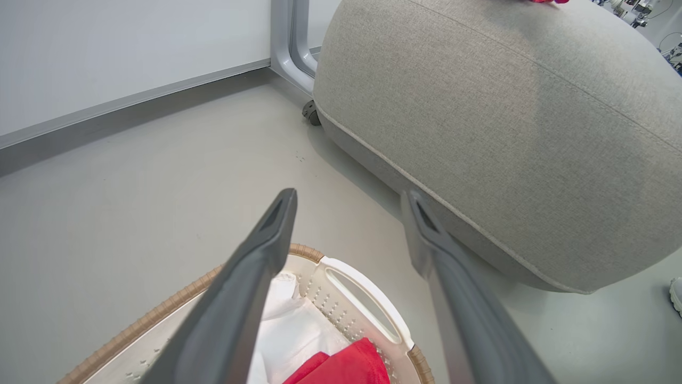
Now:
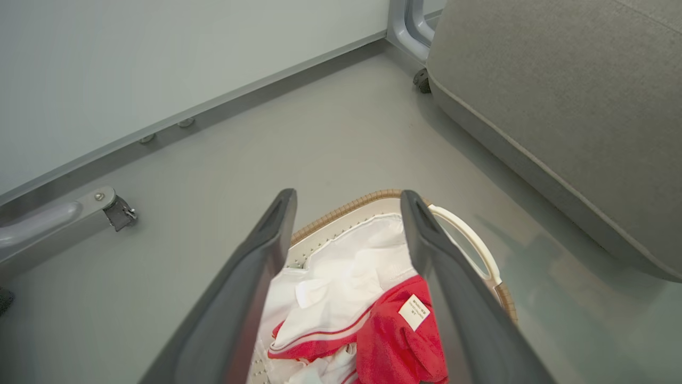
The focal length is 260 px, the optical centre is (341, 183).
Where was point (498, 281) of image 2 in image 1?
[410, 345]
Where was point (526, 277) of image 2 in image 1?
[434, 313]
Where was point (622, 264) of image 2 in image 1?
[511, 280]
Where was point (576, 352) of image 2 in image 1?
out of view
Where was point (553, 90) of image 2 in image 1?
[435, 120]
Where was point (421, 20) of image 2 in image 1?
[306, 52]
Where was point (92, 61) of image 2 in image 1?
out of view
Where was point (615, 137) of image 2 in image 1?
[495, 163]
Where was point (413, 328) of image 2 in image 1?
out of view
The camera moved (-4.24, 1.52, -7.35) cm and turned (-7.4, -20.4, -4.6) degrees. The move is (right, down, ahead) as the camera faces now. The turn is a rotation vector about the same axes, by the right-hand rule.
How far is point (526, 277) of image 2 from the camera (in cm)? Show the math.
In image 1: (434, 313)
Lens distortion: small
Without the rotation = (434, 313) rotated by (7.4, 20.4, 4.6) degrees = (536, 307)
Shift in y = 307 − 277 = 30 px
Pixels from centre = 307 − 183 = 124 px
Depth = (focal length × move down − pixels from centre × move ahead) / shift = (260 × 1.52 − 124 × (-7.35)) / 30 = (395.2 − (-911.4)) / 30 = 1306.6 / 30 = 43.6 cm
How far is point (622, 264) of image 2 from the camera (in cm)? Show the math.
In image 1: (511, 280)
Lens distortion: too large to triangulate
Estimated depth ≈ 43.3 cm
